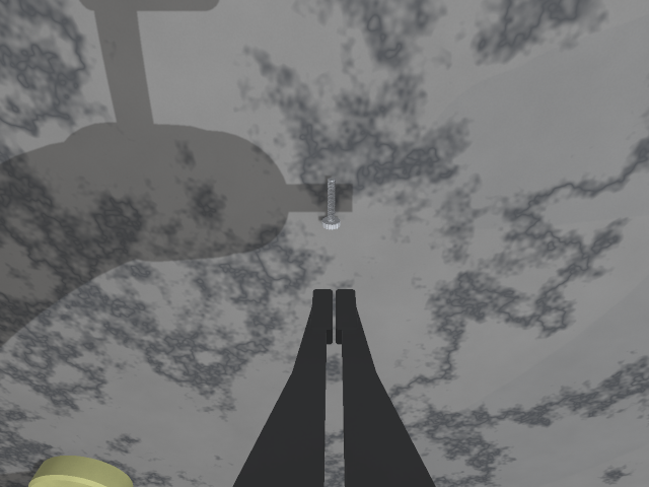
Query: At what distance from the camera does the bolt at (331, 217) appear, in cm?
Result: The bolt at (331, 217) sits about 18.6 centimeters away.
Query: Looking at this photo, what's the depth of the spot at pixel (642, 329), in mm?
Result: It's about 230 millimeters away.
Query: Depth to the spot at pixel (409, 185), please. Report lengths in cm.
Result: 18.2 centimeters from the camera.
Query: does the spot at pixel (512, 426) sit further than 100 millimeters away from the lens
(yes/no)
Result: Yes
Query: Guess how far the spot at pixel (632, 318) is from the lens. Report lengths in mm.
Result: 225 millimeters, roughly.
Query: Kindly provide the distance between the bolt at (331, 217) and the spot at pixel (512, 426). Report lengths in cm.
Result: It's about 24.5 centimeters.
